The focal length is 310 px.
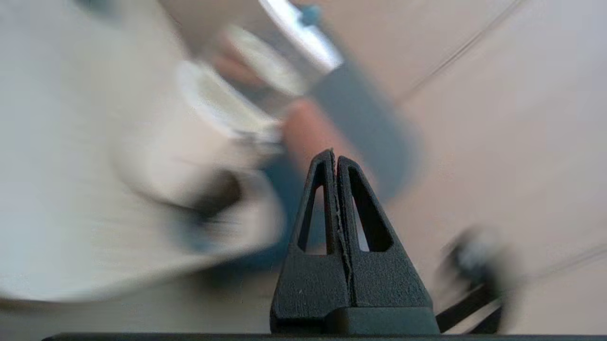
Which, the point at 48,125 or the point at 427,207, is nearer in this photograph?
the point at 48,125

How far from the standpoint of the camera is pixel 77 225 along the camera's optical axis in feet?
1.705

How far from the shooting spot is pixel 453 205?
49.56 inches

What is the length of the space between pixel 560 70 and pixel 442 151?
465 mm

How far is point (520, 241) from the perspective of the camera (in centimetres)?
114.2

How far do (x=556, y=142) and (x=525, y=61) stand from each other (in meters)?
0.311

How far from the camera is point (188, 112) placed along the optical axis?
1.961ft

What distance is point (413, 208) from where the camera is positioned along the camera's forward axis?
1351mm

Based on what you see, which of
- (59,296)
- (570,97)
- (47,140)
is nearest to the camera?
(59,296)

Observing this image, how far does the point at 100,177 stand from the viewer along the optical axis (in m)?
0.611

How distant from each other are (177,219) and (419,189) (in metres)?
1.019

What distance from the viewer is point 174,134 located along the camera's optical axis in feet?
2.040

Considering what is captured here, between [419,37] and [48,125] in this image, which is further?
[419,37]

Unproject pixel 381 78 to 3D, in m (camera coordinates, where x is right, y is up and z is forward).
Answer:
(0.344, 0.427, 1.374)

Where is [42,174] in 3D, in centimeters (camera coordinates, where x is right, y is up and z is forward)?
(-46.2, 0.1, 54.0)

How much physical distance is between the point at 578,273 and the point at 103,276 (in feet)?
4.610

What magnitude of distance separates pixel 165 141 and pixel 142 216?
158mm

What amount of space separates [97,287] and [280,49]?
1.596 ft

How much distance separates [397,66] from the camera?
1.340 m

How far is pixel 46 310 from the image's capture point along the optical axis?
0.435m

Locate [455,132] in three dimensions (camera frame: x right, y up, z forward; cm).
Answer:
(61.3, 17.0, 123.8)

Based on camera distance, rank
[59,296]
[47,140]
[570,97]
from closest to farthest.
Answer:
[59,296]
[47,140]
[570,97]

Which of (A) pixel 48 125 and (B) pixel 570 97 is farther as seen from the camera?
(B) pixel 570 97
